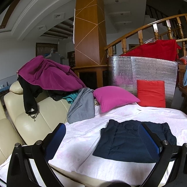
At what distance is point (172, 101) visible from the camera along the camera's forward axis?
0.887m

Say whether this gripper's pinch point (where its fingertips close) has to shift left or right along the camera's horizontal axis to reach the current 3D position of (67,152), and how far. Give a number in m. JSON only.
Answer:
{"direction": "left", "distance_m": 0.171}

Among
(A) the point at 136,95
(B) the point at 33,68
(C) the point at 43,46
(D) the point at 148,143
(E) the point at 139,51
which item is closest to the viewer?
(D) the point at 148,143

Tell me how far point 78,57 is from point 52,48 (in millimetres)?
3857

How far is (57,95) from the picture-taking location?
0.752 metres

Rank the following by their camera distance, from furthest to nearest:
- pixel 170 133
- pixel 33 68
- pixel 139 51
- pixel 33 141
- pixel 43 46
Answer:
pixel 43 46 → pixel 139 51 → pixel 33 68 → pixel 33 141 → pixel 170 133

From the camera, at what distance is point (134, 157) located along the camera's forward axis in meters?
0.313

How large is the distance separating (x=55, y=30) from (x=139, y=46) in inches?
142.24

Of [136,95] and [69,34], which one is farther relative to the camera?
[69,34]

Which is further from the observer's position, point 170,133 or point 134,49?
point 134,49

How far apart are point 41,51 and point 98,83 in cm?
389.0

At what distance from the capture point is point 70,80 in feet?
2.643

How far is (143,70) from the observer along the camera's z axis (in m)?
1.004

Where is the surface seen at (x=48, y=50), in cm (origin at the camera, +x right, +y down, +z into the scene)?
(-230.6, -219.9, 371.1)

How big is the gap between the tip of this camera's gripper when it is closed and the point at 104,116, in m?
0.683

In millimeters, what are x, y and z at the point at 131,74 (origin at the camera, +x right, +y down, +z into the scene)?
(507, -266, 1096)

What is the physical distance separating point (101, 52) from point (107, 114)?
78.7 centimetres

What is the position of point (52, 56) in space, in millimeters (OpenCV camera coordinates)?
(-1974, -1745, 3620)

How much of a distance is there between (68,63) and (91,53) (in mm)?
3821

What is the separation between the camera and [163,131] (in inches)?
15.34

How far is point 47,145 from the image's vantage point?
6.5cm

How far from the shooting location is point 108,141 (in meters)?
0.408

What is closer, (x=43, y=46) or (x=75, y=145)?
(x=75, y=145)

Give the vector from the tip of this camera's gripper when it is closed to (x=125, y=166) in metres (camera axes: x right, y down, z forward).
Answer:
(0.132, 0.307, 0.164)

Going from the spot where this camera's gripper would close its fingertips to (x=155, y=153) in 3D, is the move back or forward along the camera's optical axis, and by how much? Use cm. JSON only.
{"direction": "back", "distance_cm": 7.5}

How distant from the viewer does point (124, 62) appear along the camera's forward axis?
1079 millimetres

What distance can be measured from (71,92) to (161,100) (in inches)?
40.24
